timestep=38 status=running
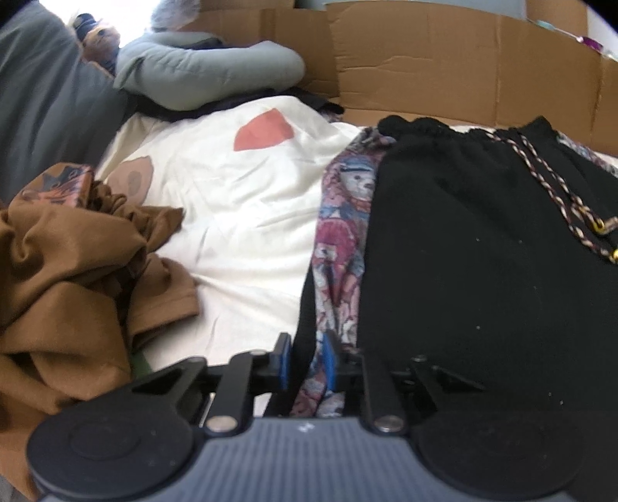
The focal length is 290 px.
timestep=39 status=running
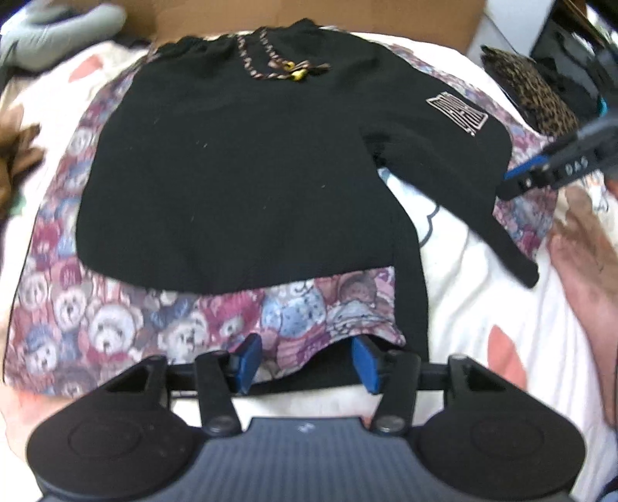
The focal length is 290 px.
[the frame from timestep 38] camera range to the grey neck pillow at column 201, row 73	267 millimetres
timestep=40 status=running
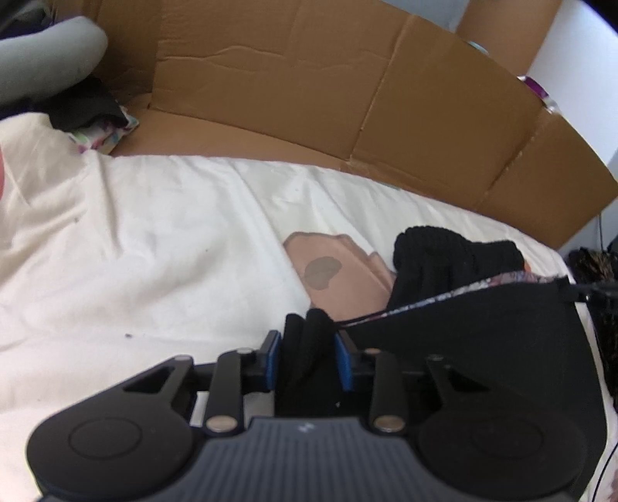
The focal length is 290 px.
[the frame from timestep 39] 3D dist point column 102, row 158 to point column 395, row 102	329 millimetres
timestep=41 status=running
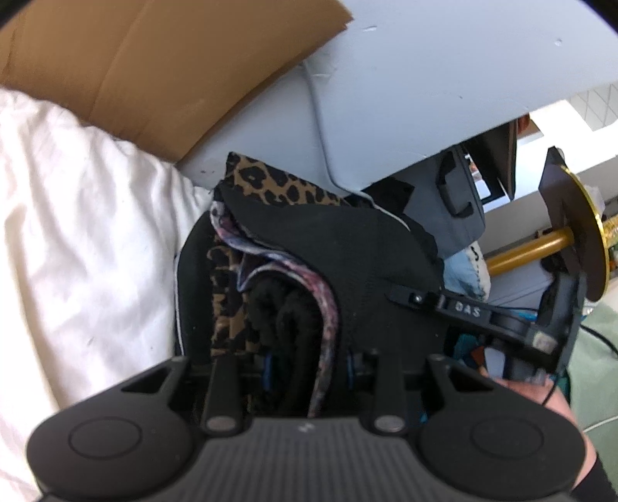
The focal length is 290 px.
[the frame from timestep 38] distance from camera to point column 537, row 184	181 millimetres
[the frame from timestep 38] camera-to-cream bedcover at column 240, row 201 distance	241 millimetres
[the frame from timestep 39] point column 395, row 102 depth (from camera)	275 millimetres
